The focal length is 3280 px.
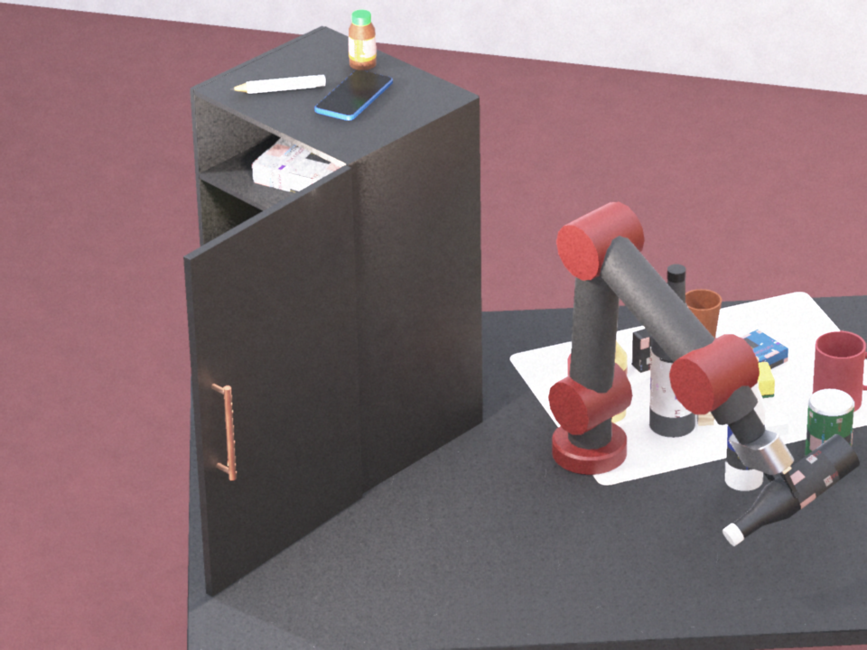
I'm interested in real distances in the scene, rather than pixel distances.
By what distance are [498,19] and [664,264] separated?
41.08 inches

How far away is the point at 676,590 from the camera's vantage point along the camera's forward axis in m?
5.01

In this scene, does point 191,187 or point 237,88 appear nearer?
point 237,88

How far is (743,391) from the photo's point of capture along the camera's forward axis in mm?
4904

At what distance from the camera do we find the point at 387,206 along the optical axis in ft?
16.44

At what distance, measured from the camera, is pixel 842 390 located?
5.38m

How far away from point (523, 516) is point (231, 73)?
837mm

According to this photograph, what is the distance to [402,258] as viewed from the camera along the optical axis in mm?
5084

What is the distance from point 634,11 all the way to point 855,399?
2602 mm

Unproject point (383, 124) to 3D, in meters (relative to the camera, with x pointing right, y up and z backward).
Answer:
(-0.077, 0.307, -5.007)

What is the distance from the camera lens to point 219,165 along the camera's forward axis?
5.21 meters

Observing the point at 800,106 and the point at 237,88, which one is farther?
the point at 800,106

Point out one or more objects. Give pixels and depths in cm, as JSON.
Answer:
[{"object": "marker", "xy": [281, 84], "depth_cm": 509.2}]

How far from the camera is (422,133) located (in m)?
5.00

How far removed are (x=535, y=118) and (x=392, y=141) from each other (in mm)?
2790

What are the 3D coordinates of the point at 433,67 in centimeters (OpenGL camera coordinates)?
(0.1, 62.6, -795.0)

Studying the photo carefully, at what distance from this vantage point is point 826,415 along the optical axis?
521.7cm

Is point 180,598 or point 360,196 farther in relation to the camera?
point 180,598
